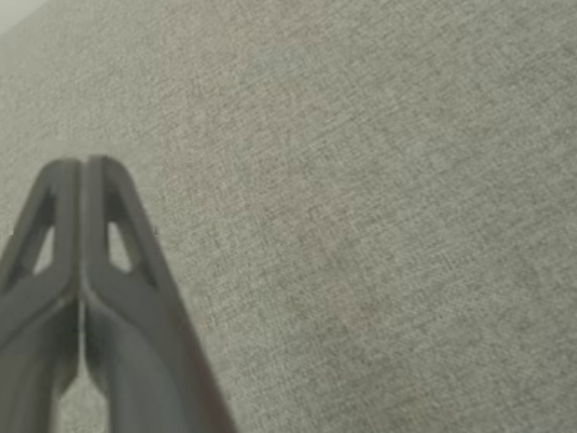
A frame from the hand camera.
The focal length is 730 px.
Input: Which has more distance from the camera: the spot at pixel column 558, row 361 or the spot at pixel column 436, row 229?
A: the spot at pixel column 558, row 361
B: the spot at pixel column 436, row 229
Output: B
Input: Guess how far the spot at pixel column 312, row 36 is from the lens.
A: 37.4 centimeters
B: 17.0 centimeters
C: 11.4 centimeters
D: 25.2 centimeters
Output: D
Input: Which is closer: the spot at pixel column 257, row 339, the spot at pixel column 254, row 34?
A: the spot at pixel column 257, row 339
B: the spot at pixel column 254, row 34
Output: A
